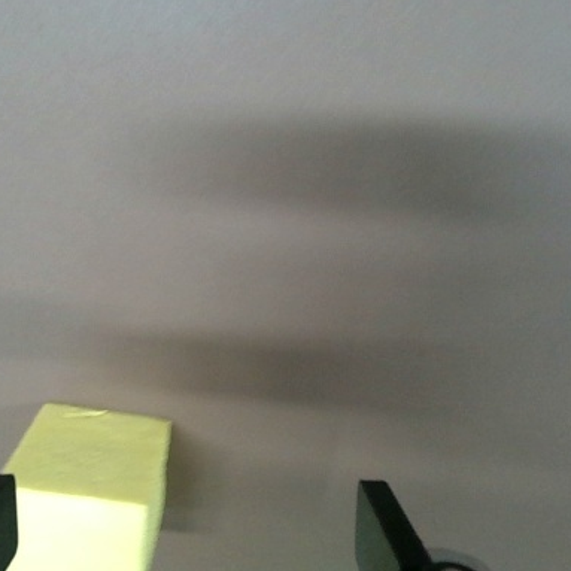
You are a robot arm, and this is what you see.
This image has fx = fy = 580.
Query: How far must the jaws travel forward to reach the level of the yellow block?
A) 13.6 centimetres
B) 2.9 centimetres
C) 6.3 centimetres
Result: C)
Query: how far left or right do the fingers have to go to be in line with the yellow block
A) left by 4.2 centimetres
B) right by 4.2 centimetres
Result: A)
